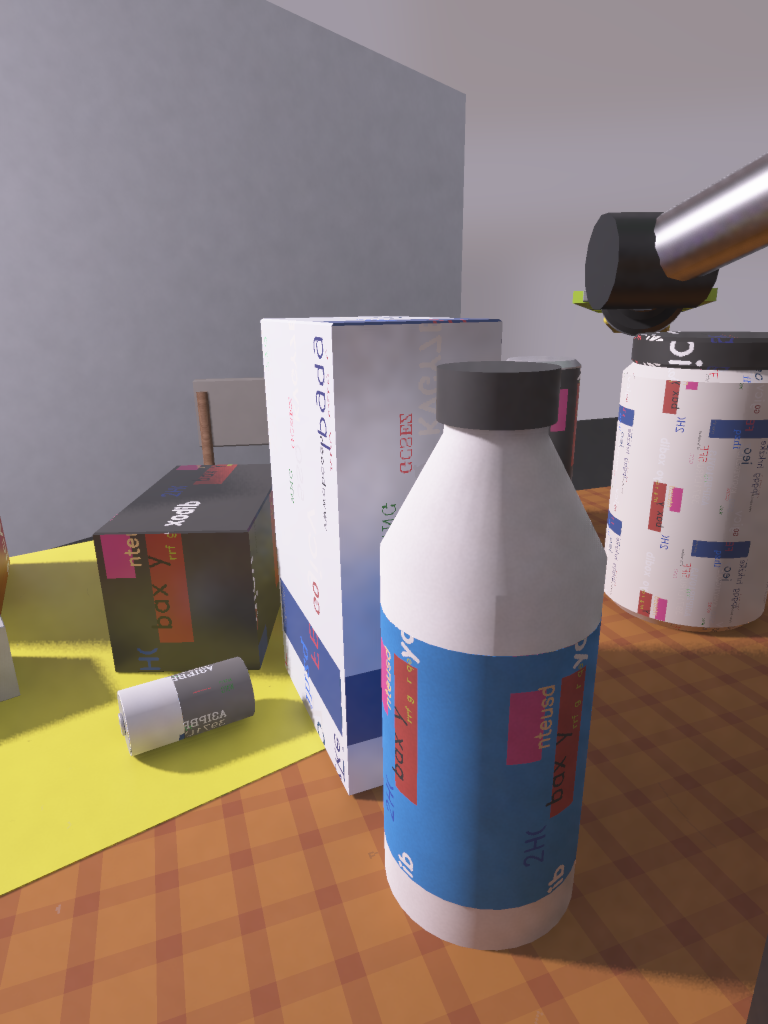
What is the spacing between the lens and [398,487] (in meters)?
0.200

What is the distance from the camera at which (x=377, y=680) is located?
0.716 ft

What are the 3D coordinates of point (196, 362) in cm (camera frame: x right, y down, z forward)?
(-97.1, -77.4, 325.4)

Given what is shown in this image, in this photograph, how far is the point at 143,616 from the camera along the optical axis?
298 millimetres

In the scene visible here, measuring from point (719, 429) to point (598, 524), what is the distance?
21.2cm

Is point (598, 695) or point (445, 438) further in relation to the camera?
point (598, 695)

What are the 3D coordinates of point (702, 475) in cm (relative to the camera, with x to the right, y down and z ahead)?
(15.7, -1.8, 31.0)

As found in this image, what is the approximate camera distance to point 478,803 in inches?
6.26

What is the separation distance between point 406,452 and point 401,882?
128 mm

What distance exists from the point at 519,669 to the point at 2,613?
1.120 ft

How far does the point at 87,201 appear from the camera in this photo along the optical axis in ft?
8.807

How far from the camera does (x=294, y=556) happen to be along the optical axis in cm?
25.9

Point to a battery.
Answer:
(185, 705)

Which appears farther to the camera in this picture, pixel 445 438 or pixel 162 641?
pixel 162 641

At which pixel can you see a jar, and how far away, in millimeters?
[691, 481], 313 millimeters

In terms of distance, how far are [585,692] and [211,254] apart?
3466 mm

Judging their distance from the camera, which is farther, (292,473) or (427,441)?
(292,473)

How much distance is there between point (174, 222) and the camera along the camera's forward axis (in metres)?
3.017

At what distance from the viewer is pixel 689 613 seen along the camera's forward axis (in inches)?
13.08
